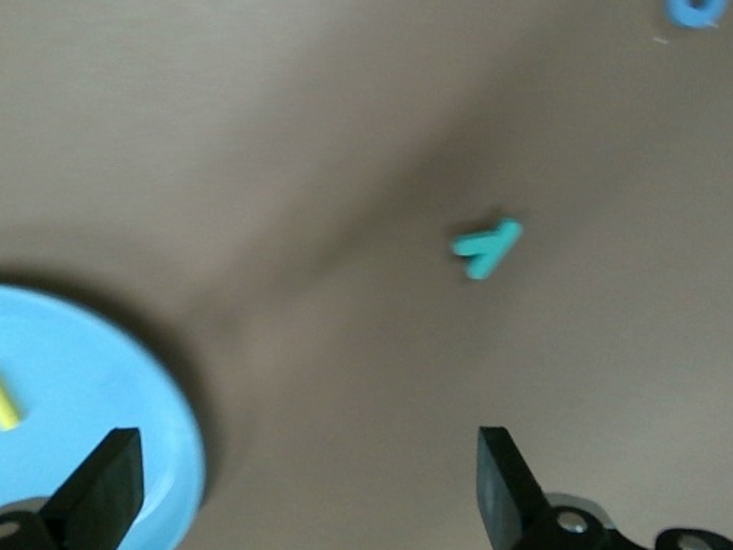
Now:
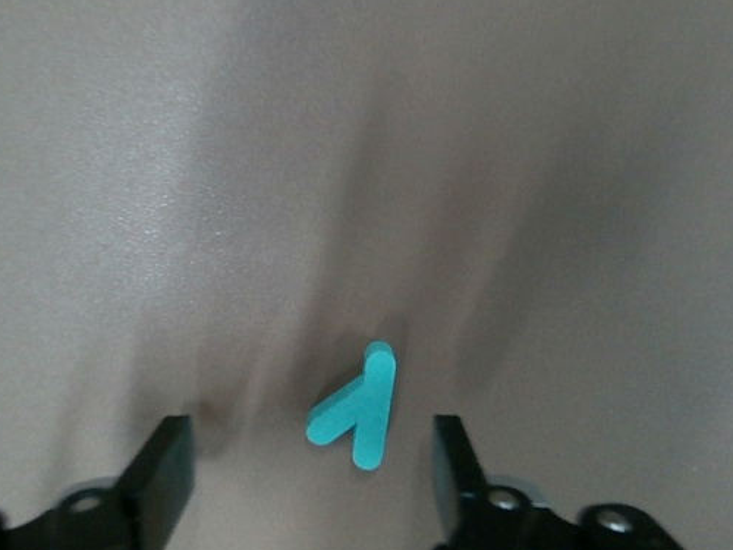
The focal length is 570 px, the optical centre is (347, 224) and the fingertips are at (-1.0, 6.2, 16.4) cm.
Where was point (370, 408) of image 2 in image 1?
[495, 249]
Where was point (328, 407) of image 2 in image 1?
[470, 238]
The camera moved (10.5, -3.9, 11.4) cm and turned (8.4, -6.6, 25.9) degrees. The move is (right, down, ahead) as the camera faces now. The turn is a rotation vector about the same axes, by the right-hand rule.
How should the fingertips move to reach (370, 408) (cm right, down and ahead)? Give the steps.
Match in image 1: (495, 249)
Lens distortion: small
With the camera's turn undone = (495, 249) rotated by (-8.4, 6.6, -25.9) degrees = (582, 248)
Parallax in x = 582 - 370 = 212 px
Pixels from centre = 582 - 347 = 235 px
Depth = (focal length * move right - pixels from centre * move ahead) / parallax = (570 * 10.5 - 235 * 11.4) / 212 = (5985 - 2679) / 212 = 3306 / 212 = 15.6 cm
Right of the camera = (x - centre x) * depth / focal length = (370 - 347) * 15.6 / 570 = 0.6 cm
Down from the camera = (y - centre y) * depth / focal length = (408 - 224) * 15.6 / 570 = 5.0 cm
Offset = (right, down, depth) - fingertips = (0.6, 5.0, 15.6) - (-1.0, 6.2, 16.4) = (1.6, -1.2, -0.8) cm
Is that point where the fingertips would close? maybe
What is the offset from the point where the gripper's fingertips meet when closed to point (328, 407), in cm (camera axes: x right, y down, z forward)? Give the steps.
Match in image 1: (470, 238)
Lens distortion: small
With the camera's turn undone = (470, 238) rotated by (-8.4, 6.6, -25.9) degrees = (552, 249)
Parallax in x = 552 - 328 = 224 px
Pixels from centre = 552 - 347 = 205 px
Depth = (focal length * move right - pixels from centre * move ahead) / parallax = (570 * 10.5 - 205 * 11.4) / 224 = (5985 - 2337) / 224 = 3648 / 224 = 16.3 cm
Right of the camera = (x - centre x) * depth / focal length = (328 - 347) * 16.3 / 570 = -0.5 cm
Down from the camera = (y - centre y) * depth / focal length = (407 - 224) * 16.3 / 570 = 5.2 cm
Offset = (right, down, depth) - fingertips = (-0.5, 5.2, 16.3) - (-1.0, 6.2, 16.4) = (0.5, -1.0, -0.1) cm
Is that point where the fingertips would close? maybe
